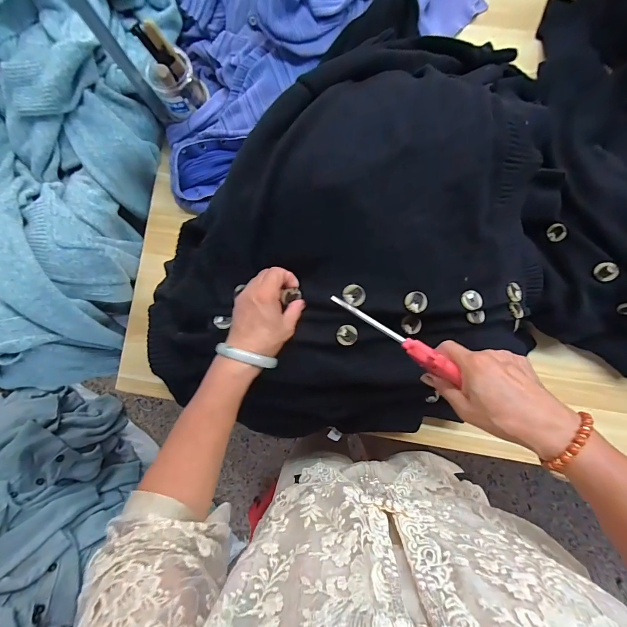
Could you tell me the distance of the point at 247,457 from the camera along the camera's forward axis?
126.7 cm

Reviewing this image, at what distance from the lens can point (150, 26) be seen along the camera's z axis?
471 millimetres

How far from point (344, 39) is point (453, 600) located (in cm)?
67.0

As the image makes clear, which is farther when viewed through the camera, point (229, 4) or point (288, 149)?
point (229, 4)

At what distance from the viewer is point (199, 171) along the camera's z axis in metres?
0.574

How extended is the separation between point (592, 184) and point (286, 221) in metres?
0.460

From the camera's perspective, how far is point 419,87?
402 millimetres

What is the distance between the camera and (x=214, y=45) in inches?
22.11

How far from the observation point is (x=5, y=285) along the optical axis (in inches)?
19.04

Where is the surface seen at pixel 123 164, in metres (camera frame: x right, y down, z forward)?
(-0.322, -0.253, 0.554)

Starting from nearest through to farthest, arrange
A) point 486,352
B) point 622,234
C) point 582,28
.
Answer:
point 486,352 → point 622,234 → point 582,28

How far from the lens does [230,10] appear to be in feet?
1.730

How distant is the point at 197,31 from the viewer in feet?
1.839

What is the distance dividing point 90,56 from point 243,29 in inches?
9.26

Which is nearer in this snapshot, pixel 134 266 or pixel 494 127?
pixel 494 127

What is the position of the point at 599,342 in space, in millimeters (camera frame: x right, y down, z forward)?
(476, 49, 544)

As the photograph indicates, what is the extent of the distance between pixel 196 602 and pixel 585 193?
2.185ft

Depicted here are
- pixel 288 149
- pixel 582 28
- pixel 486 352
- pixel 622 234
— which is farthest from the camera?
pixel 582 28

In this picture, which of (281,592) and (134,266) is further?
(134,266)

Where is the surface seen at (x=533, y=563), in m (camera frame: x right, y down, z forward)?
(0.156, 0.177, 0.232)

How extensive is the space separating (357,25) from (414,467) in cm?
64.9

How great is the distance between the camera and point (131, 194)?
1.956 feet

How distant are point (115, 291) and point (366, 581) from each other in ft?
1.833
